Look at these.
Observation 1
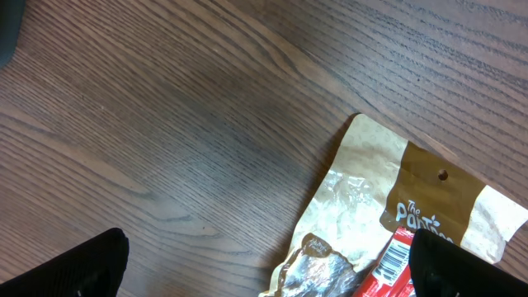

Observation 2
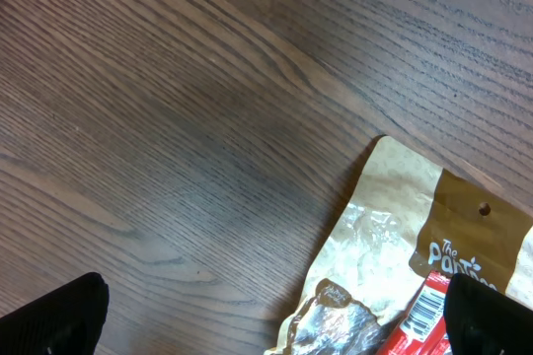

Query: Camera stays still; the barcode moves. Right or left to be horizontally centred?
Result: Left.
